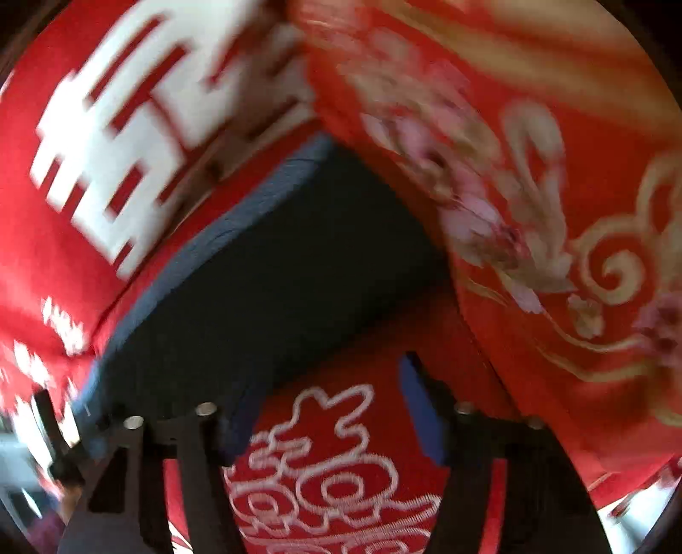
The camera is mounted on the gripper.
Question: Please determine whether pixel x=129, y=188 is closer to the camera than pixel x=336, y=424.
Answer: no

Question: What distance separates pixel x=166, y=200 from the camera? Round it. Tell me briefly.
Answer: Close to 9 in.

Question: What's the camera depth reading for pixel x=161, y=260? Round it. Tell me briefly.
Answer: 9 in, roughly.

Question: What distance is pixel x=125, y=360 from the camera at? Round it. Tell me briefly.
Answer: About 9 in from the camera.

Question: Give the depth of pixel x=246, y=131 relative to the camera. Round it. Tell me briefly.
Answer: Roughly 8 in from the viewpoint.

